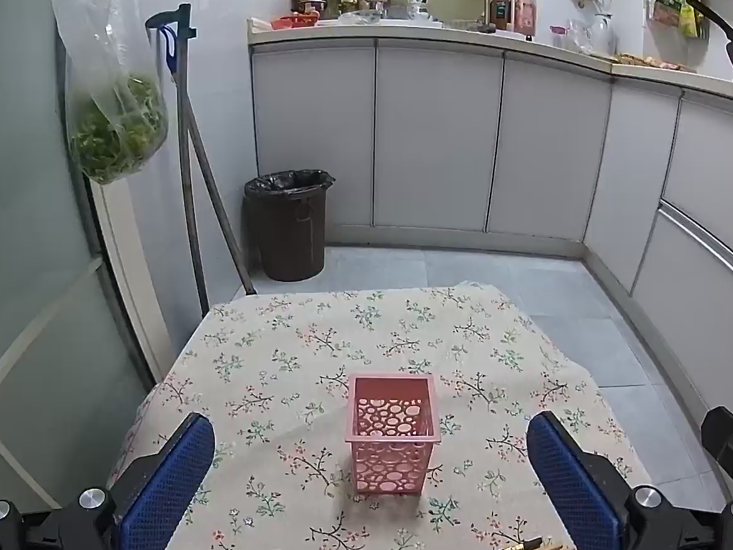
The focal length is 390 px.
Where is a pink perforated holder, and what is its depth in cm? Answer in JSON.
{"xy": [391, 456], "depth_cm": 31.0}
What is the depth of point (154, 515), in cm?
7.0
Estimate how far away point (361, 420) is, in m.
0.372
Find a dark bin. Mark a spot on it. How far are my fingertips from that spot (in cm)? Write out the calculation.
Where the fingertips would meet: at (372, 410), depth ≈ 13.1 cm
Dark bin: at (284, 202), depth ≈ 104.0 cm
Forward = object depth - fingertip depth = 104.0 - 13.1 = 90.9 cm
Right of the fingertips ≈ -25.0 cm
Down from the fingertips ≈ -34.0 cm
Distance = √(forward² + right² + down²) = √(90.9² + (-25.0)² + (-34.0)²) = 100.2 cm
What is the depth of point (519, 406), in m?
0.447
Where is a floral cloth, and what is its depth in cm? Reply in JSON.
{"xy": [277, 521], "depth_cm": 32.4}
